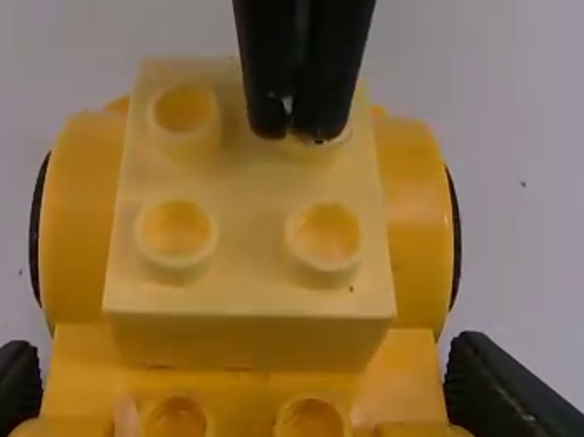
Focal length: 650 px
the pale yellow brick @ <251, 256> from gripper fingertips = 3cm
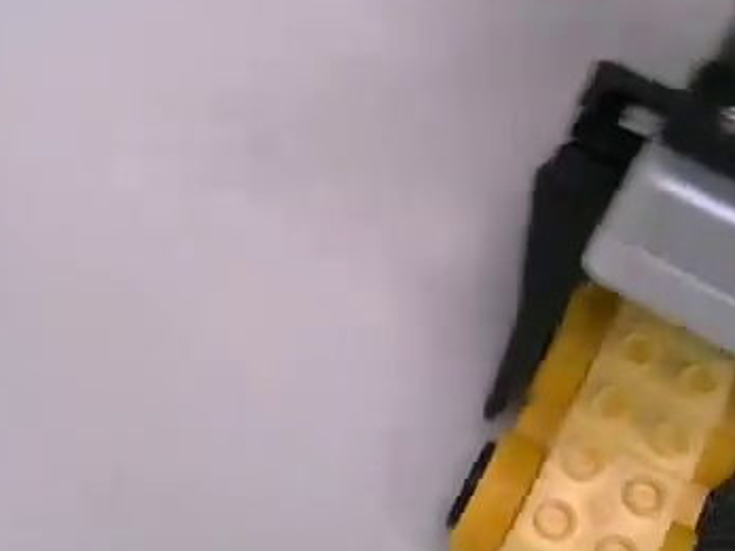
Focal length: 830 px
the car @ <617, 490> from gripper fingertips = 13cm
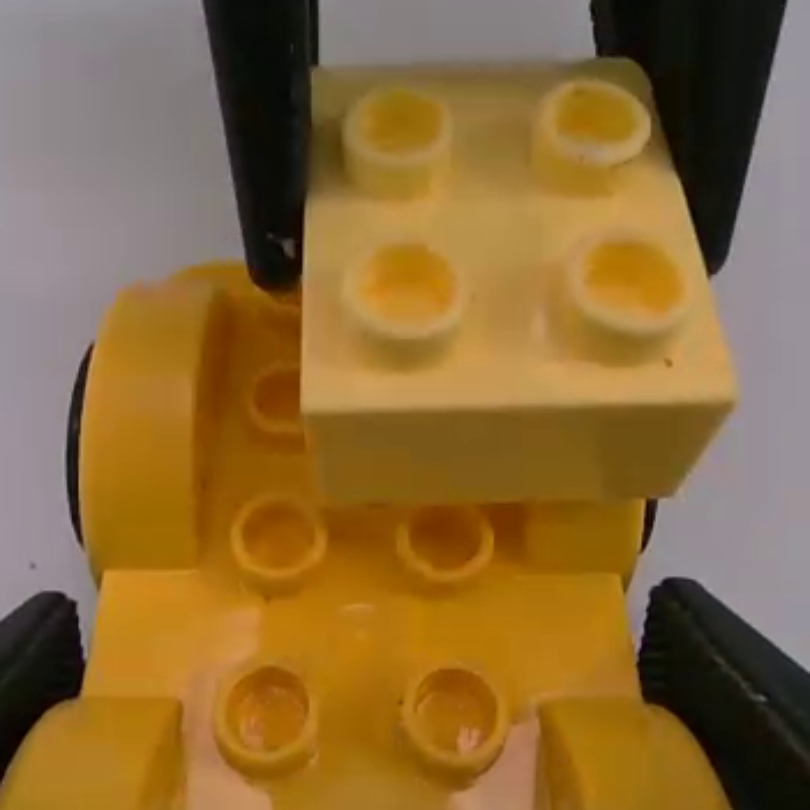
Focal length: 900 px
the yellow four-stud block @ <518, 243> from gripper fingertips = 5cm
